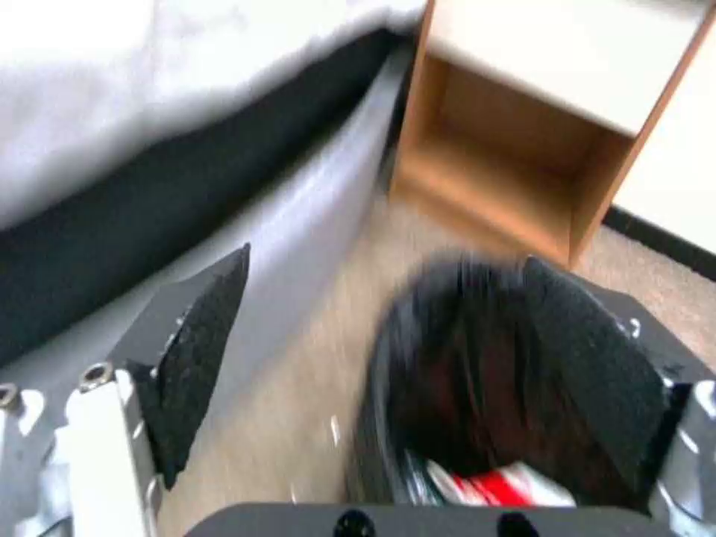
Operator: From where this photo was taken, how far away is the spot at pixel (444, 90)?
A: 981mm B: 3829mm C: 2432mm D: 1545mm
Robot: A: 981mm
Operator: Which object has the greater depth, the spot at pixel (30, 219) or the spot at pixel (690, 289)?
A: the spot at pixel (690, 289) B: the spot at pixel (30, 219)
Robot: A: the spot at pixel (690, 289)
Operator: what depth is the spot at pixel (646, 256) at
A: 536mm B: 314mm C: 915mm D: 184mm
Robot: C: 915mm
